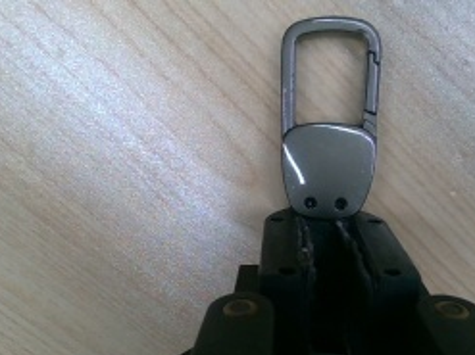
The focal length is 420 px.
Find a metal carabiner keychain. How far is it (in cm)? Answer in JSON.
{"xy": [329, 148], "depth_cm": 8.1}
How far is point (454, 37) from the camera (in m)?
0.092
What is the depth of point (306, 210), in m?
0.085
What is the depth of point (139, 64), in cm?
9.4
